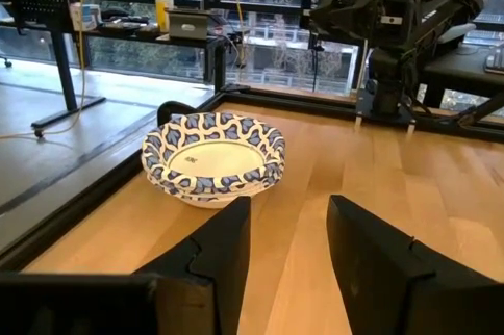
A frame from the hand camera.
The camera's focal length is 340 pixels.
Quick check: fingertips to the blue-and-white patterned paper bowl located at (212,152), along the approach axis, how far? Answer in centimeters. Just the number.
38

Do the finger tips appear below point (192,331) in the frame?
no

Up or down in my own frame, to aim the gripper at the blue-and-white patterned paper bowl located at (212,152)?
down

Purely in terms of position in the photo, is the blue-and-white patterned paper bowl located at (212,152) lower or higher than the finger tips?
higher

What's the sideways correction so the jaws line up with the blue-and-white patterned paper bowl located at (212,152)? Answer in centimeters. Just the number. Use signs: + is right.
-8

